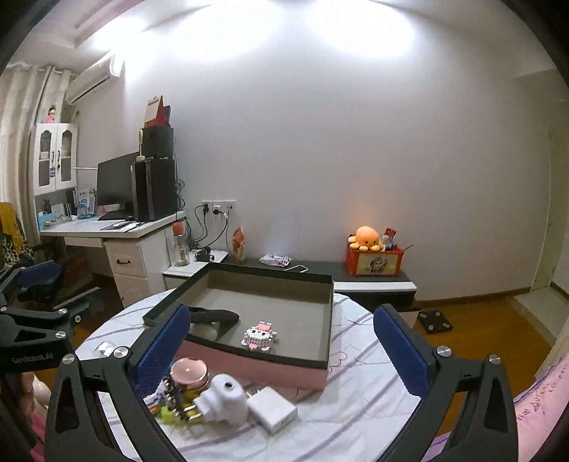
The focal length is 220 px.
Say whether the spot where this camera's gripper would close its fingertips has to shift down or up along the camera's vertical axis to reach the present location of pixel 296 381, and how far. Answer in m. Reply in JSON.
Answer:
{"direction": "down", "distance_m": 0.132}

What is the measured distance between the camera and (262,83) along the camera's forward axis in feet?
3.621

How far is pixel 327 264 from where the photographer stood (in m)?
1.370

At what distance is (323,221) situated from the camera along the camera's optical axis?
1.340 meters

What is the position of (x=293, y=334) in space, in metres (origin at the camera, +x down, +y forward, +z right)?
(0.149, 0.335, 0.022)

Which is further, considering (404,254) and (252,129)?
(404,254)

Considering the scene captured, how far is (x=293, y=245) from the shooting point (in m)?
1.405

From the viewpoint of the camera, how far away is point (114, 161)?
1.183 m

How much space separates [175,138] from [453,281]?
7.809 ft

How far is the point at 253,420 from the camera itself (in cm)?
18.6

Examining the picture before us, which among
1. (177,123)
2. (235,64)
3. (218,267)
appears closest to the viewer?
(218,267)

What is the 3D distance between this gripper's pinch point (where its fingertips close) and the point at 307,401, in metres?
0.179

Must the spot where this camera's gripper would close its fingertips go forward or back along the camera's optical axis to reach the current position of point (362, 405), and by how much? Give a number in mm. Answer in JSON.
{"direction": "forward", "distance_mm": 67}

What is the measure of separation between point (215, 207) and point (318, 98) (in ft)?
3.135

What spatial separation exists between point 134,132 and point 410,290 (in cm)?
215.9

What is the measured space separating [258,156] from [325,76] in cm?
68.6

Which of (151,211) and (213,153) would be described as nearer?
(151,211)

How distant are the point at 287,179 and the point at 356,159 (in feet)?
1.450

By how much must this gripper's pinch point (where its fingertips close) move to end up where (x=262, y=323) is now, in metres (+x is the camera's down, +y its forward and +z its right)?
(0.090, 0.199, -0.029)

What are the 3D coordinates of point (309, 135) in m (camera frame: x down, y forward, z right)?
(-0.642, 1.190, 0.172)

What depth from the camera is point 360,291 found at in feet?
3.474

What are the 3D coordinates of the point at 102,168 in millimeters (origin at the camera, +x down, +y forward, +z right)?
(-573, 1205, -1368)

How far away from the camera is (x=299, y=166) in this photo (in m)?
1.253

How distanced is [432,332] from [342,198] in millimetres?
1128

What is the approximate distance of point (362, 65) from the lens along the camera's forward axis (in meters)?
0.995

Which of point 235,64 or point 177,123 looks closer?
point 235,64

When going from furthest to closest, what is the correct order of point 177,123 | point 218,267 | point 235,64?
point 177,123 > point 235,64 > point 218,267
